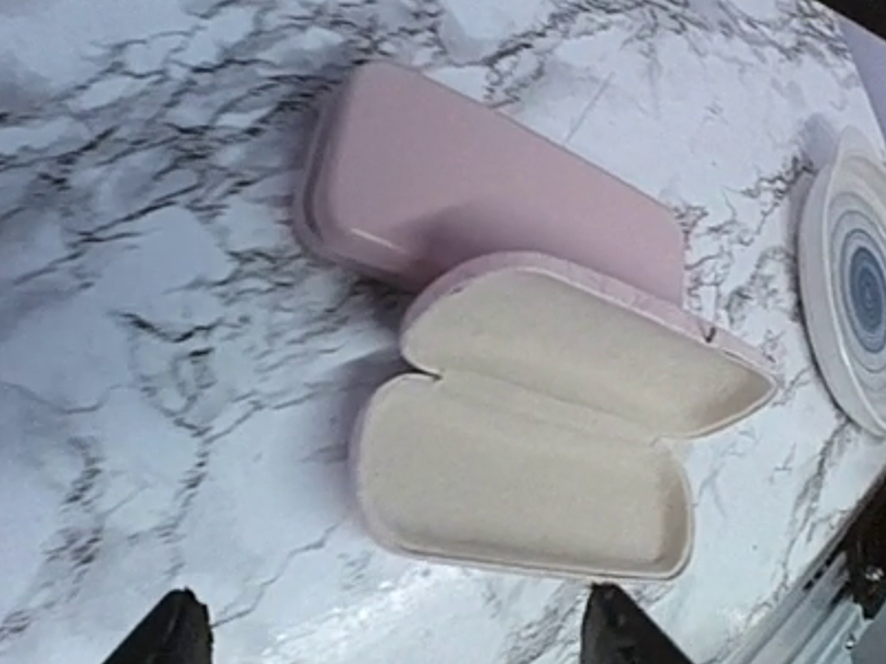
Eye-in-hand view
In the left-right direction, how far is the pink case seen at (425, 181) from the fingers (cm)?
Estimate: 1.1 centimetres to the right.
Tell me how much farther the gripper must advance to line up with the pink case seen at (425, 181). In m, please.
Looks like 0.162 metres.
